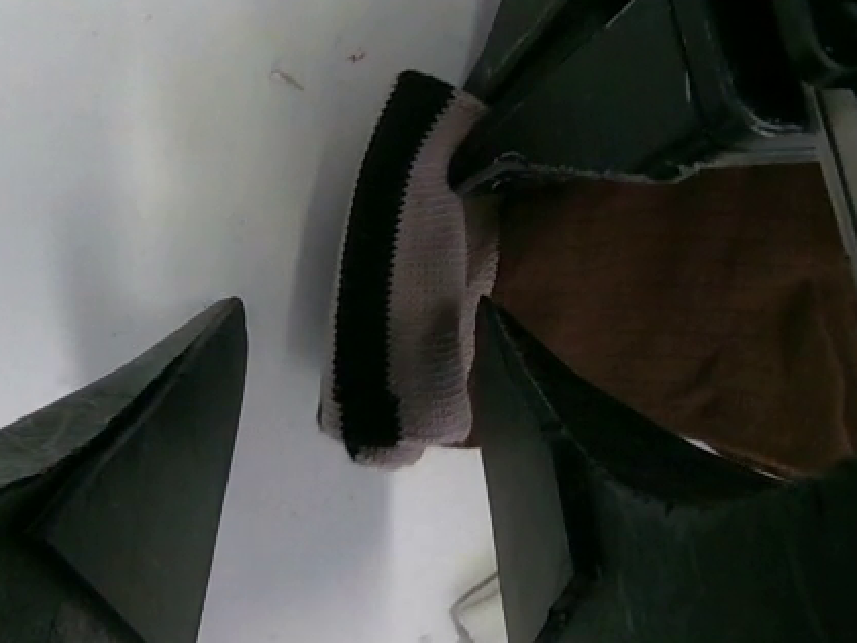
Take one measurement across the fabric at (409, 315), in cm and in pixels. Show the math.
Real size: about 6.9 cm
Edge pixels: (386, 465), (445, 84)
Size in pixels = sqrt((445 - 386)^2 + (465 - 84)^2) = 386 px
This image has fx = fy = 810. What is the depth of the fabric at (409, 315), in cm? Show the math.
Distance = focal length * real size / size in pixels = 810 * 6.9 / 386 = 14.5 cm
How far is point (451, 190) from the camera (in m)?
0.148
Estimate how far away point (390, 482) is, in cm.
18.8
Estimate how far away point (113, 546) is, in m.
0.080
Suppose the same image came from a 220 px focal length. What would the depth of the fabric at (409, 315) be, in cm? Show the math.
Distance = focal length * real size / size in pixels = 220 * 6.9 / 386 = 3.9 cm
